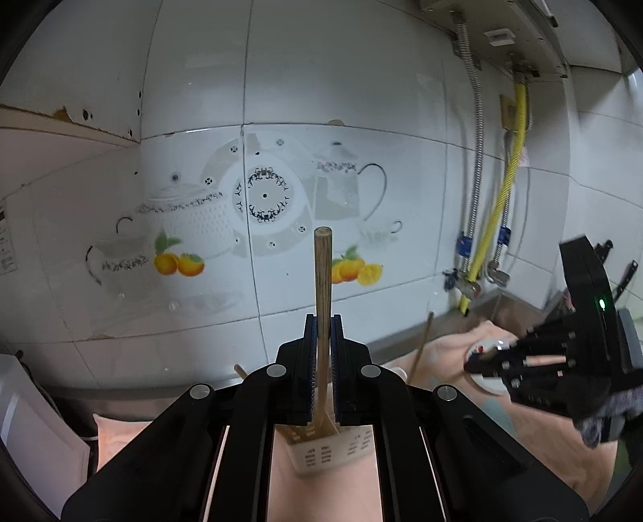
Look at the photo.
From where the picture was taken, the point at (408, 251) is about 40.2 cm away.
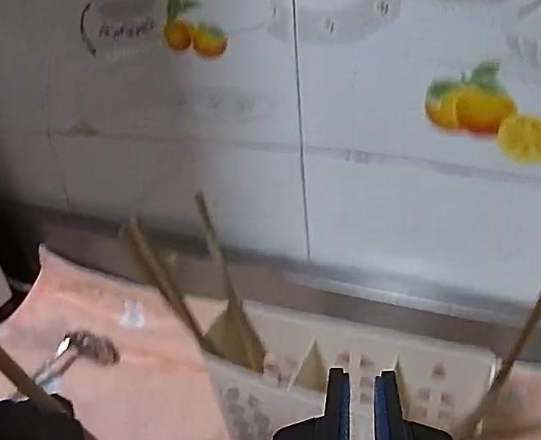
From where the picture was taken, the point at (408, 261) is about 41.9 cm away.
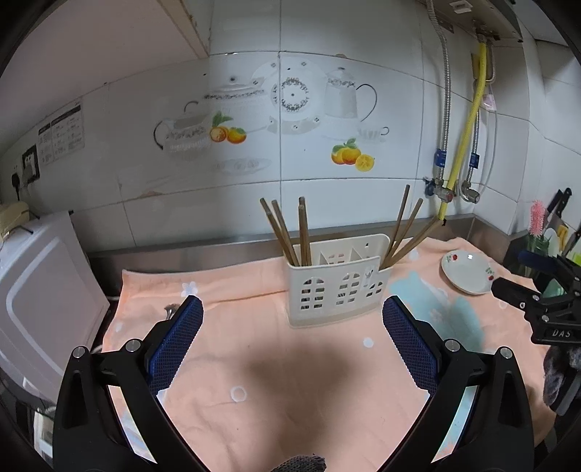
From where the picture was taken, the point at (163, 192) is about 37.3 cm away.
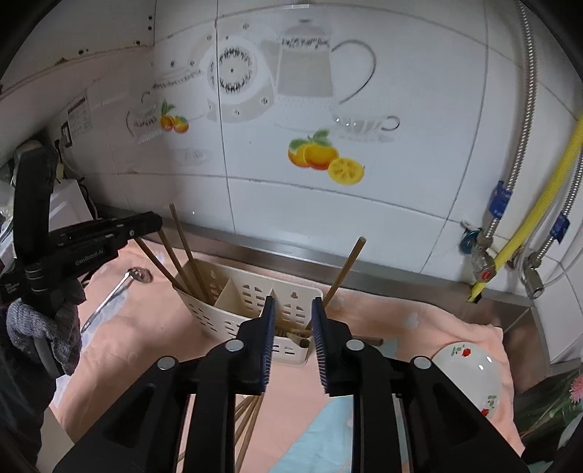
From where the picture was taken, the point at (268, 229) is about 37.2 cm away.
